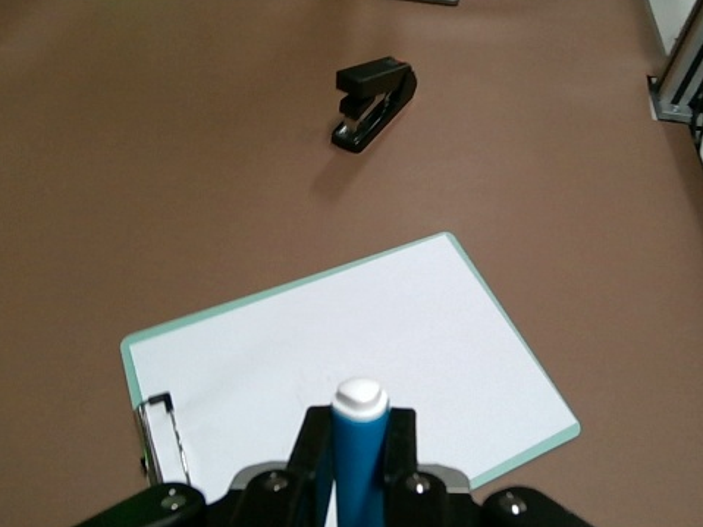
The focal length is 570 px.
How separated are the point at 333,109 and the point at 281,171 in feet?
0.384

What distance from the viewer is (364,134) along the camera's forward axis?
2.040ft

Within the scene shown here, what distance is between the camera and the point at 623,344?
485 mm

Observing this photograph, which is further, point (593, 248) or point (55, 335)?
point (593, 248)

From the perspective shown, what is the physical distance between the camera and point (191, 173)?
1.964 feet

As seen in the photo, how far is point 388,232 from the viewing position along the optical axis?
55.5cm

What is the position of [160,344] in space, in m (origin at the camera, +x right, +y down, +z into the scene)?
(-0.154, 0.065, 0.478)

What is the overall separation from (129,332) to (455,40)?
0.561m

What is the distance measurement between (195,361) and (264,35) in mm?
476

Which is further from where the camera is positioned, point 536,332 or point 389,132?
point 389,132

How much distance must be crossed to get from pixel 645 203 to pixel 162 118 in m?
0.543

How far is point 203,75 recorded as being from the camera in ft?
2.292

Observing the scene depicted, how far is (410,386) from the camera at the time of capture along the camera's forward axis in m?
0.457

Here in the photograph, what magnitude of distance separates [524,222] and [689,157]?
247 millimetres

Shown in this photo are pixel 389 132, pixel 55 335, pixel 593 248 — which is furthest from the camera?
pixel 389 132

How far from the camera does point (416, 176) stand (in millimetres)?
603

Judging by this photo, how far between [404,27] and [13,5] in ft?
1.715

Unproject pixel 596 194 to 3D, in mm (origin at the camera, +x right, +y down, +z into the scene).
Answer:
(267, -75, 594)

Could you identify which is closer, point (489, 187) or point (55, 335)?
point (55, 335)

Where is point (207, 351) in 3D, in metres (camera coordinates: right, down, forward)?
(-0.115, 0.071, 0.474)

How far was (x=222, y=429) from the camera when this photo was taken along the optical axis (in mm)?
435

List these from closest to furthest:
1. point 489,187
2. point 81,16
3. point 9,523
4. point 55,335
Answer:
point 9,523 → point 55,335 → point 489,187 → point 81,16

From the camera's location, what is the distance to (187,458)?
0.422 metres
